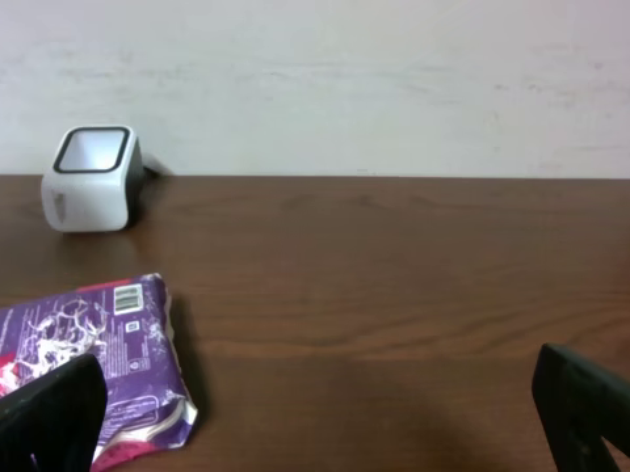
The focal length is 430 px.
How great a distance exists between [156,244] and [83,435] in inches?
15.10

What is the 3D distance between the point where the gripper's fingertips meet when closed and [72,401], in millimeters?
48

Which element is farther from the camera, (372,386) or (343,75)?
(343,75)

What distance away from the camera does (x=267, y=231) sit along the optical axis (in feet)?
1.53

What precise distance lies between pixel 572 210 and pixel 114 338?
0.51m

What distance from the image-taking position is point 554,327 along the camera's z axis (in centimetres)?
34.1

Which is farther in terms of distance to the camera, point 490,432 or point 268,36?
point 268,36

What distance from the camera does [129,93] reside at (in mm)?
539

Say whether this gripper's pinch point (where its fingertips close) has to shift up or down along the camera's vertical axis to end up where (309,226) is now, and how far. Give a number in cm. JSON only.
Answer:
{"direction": "up", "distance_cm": 4.5}

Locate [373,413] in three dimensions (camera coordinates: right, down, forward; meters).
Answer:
(0.038, 0.114, 0.274)

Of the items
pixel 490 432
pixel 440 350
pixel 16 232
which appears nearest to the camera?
pixel 490 432

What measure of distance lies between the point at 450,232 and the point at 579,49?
0.943ft

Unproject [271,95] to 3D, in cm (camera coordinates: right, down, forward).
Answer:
(-5.6, -18.0, 54.1)

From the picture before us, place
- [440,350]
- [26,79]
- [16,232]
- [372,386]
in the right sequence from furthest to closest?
[26,79], [16,232], [440,350], [372,386]

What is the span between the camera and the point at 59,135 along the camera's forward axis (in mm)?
566

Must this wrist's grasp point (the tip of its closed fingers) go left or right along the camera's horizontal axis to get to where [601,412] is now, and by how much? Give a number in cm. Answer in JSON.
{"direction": "right", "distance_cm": 5.1}

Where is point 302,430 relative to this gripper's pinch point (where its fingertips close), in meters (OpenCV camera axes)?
(-0.007, 0.086, 0.168)

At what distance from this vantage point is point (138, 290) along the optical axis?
0.29m

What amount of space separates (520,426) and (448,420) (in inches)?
1.74

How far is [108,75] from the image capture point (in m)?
0.53

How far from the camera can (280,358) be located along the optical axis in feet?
1.03

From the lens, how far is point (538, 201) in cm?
53.3

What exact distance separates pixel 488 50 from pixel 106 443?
549 mm

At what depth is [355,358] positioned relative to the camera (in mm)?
314

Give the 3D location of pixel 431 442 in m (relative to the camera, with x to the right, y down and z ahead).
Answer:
(0.070, 0.125, 0.257)

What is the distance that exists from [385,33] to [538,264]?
12.35 inches

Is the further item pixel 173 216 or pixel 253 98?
pixel 253 98
